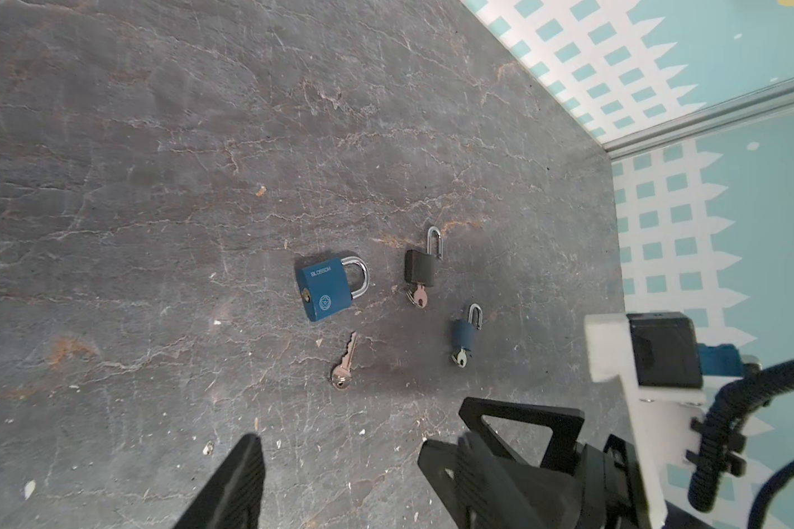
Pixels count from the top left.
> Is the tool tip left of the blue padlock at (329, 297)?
no
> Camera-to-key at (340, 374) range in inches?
11.2
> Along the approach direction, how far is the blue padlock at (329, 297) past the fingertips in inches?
6.6
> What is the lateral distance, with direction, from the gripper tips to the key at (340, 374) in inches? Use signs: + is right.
-0.4
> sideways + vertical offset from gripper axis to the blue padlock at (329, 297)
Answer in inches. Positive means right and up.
-0.7, -2.7
